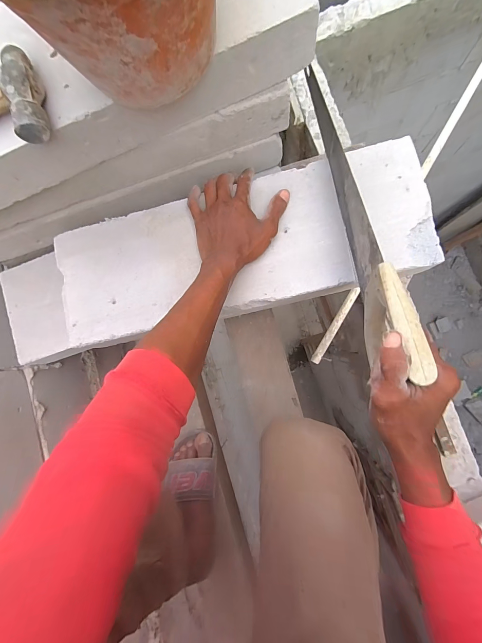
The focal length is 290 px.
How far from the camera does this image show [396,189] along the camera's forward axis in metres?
0.432

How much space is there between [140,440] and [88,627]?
0.101 metres

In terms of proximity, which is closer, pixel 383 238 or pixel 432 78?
pixel 383 238

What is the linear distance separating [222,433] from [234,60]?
1.940 meters

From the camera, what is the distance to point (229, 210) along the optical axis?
0.423 meters

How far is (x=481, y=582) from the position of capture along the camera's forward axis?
0.271 meters

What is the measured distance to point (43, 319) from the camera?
22.40 inches

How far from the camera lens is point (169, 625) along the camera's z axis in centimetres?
81.8

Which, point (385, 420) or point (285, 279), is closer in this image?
point (385, 420)

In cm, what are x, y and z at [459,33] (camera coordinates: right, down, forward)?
(74.0, -97.7, 97.9)

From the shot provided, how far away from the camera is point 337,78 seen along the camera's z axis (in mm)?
1007

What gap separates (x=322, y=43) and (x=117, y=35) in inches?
37.00

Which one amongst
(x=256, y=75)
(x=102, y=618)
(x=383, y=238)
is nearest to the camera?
(x=102, y=618)

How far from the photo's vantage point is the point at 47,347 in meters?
0.566

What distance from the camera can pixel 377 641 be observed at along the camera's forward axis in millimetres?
349

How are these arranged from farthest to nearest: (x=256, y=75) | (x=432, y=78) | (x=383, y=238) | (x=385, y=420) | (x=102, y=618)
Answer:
(x=432, y=78) → (x=383, y=238) → (x=256, y=75) → (x=385, y=420) → (x=102, y=618)

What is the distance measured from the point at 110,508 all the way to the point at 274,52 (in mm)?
481

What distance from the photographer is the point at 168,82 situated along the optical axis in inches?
11.66

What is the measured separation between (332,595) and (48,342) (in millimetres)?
606

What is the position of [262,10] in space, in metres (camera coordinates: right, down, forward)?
(0.024, -0.343, 0.318)

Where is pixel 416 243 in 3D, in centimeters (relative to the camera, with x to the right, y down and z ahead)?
(26.0, -11.5, 42.6)

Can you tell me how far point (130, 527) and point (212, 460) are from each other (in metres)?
0.468

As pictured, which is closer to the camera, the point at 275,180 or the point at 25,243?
the point at 275,180
